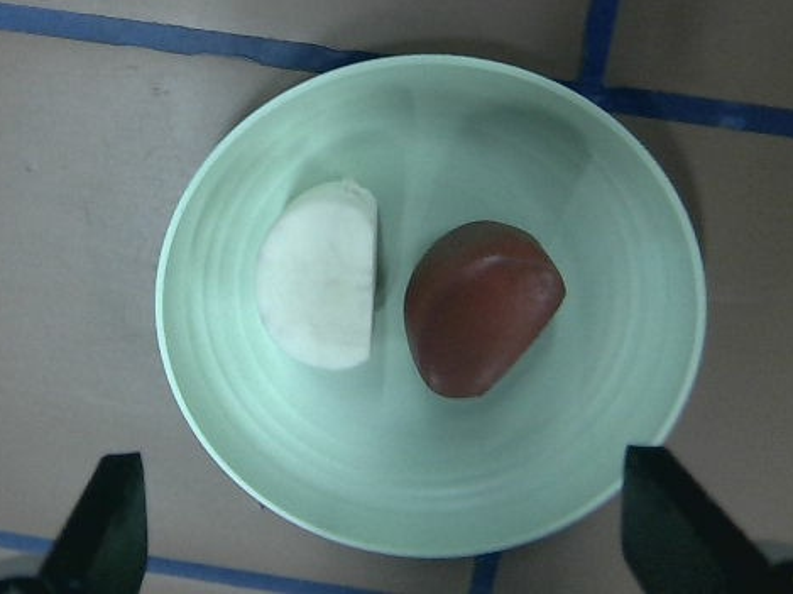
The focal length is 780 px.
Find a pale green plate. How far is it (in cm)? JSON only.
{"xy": [382, 466], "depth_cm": 28.8}
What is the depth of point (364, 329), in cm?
26.0
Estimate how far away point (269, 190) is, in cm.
25.6
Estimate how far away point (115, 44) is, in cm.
25.3
